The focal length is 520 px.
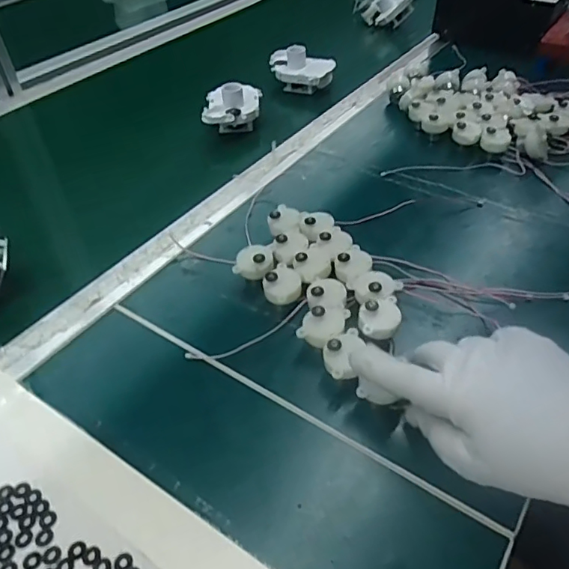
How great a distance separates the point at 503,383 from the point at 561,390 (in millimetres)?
29

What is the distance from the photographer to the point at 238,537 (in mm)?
312

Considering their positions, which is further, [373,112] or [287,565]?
[373,112]

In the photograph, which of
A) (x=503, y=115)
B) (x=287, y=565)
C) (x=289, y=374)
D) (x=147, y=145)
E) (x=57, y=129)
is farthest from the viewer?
(x=147, y=145)

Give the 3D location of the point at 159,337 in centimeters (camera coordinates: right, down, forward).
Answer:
(-10.3, 4.3, 42.8)

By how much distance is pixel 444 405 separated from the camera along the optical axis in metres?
0.305

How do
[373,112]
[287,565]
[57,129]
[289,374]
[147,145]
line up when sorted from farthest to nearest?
1. [147,145]
2. [57,129]
3. [373,112]
4. [289,374]
5. [287,565]

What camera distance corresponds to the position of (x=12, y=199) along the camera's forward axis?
2.836 ft

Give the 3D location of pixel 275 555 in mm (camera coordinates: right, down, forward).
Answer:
(-5, 159, 305)

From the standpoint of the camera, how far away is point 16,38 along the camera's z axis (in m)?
1.251

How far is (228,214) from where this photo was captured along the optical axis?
0.543 metres

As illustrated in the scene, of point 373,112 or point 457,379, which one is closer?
point 457,379

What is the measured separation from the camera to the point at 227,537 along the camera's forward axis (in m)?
0.312

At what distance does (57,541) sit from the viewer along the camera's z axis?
0.313 m

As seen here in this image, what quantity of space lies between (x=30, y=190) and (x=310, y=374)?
2.299ft

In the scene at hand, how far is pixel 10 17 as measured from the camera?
123.6cm

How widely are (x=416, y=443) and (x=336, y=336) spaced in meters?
0.093

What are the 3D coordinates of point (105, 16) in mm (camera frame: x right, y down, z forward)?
(-427, -640, 1242)

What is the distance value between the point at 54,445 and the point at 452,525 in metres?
0.267

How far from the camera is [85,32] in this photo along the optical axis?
1.266 metres

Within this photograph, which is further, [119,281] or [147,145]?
[147,145]

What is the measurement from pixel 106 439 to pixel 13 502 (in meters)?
0.066

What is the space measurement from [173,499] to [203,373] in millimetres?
99
